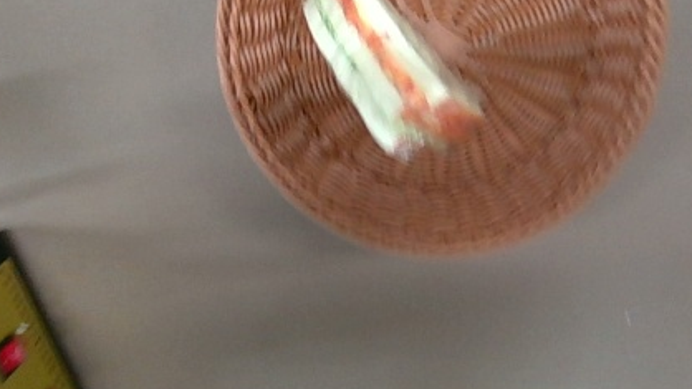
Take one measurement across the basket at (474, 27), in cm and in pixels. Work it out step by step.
Physical size ≈ 28.9 cm
Endpoints: (217, 27), (664, 27)
Size in pixels = 664 − 217 = 447 px
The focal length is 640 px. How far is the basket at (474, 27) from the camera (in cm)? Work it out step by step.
Distance = focal length × physical size / size in pixels = 640 × 28.9 / 447 = 41.4 cm
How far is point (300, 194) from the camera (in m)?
0.458
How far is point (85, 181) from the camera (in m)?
0.510
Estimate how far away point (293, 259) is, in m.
0.535
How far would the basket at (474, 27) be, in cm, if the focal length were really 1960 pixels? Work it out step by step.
Distance = focal length × physical size / size in pixels = 1960 × 28.9 / 447 = 126.7 cm
